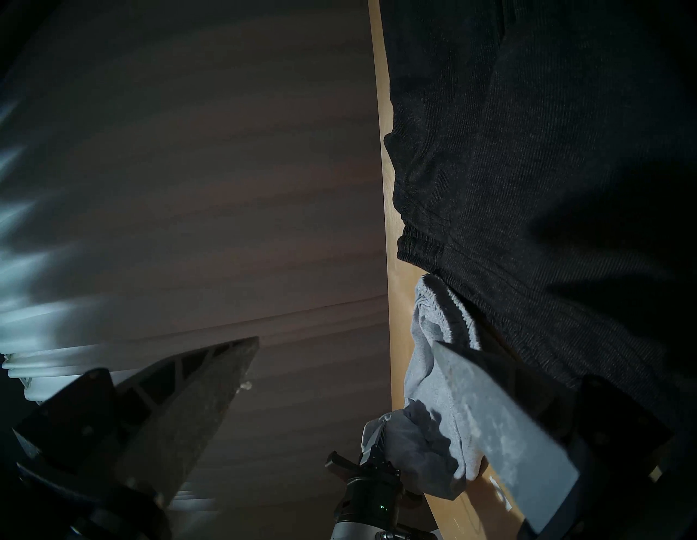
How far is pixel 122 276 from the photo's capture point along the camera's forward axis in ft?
2.945

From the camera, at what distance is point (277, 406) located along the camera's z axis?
1.290 metres

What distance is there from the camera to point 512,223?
0.148m

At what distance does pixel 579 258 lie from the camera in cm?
11.0

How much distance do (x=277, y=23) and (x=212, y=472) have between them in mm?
2216

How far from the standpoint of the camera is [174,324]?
1020 mm

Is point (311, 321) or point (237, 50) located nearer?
point (237, 50)

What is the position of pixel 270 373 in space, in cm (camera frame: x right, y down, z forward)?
(-34.5, 49.2, 120.4)

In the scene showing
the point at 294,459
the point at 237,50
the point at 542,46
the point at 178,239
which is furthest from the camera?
the point at 294,459

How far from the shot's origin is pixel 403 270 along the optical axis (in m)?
0.417

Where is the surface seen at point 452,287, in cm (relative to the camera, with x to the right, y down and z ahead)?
(9.8, 1.7, 23.7)

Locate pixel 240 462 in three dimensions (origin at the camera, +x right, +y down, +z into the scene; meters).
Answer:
(-0.621, 1.156, 1.417)

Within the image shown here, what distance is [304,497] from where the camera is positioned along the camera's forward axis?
172.3 cm

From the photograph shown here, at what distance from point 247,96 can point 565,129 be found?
2.902ft

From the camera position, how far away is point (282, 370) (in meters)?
1.208

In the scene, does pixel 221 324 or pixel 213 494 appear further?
pixel 213 494

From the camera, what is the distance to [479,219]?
16.1 centimetres

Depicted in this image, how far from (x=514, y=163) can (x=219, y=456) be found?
1873 millimetres

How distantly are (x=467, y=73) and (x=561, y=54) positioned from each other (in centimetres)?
9.2

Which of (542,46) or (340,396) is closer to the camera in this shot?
(542,46)

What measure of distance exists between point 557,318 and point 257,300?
1.035 metres

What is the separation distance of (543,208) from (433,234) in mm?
118

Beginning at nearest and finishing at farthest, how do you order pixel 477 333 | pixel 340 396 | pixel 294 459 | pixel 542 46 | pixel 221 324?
1. pixel 542 46
2. pixel 477 333
3. pixel 221 324
4. pixel 340 396
5. pixel 294 459
